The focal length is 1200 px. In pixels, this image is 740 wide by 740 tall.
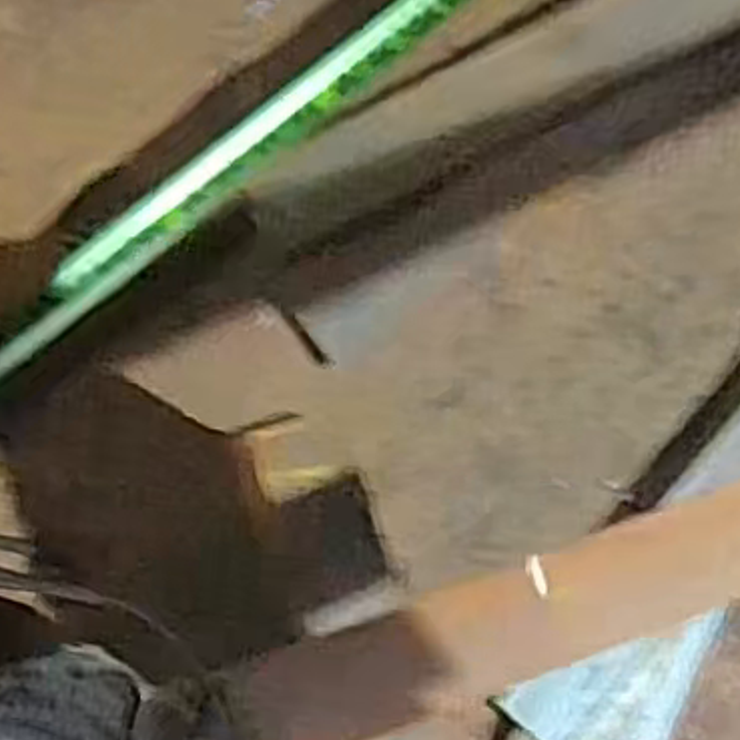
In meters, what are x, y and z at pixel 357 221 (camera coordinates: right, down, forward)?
(-0.008, -0.076, 0.645)

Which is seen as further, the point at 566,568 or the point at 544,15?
the point at 544,15

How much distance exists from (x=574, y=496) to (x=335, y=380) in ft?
0.478

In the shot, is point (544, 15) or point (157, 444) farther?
point (544, 15)

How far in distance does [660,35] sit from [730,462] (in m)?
0.234

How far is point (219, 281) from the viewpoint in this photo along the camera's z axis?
2.048 ft

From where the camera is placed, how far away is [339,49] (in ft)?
2.133

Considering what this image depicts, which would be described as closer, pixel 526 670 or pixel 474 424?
pixel 526 670

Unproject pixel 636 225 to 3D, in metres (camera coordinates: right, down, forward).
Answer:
(0.143, -0.076, 0.685)

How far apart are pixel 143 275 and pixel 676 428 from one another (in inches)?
11.90

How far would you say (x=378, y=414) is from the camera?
2.115 ft

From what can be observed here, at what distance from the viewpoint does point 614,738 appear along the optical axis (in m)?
0.651

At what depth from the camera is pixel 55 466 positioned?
0.594m

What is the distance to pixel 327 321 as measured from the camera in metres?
0.640

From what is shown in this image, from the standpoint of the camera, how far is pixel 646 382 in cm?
67.9

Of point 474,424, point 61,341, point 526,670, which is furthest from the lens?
point 474,424

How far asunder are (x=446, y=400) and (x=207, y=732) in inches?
9.79

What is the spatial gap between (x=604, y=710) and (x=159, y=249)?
341 millimetres

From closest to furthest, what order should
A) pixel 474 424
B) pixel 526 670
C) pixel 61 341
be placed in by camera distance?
pixel 526 670 → pixel 61 341 → pixel 474 424

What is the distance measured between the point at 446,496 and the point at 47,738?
0.930ft

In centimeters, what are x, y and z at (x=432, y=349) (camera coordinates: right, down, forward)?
(3.2, -0.9, 65.4)

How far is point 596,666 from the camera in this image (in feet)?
2.136

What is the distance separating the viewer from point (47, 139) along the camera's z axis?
0.607m
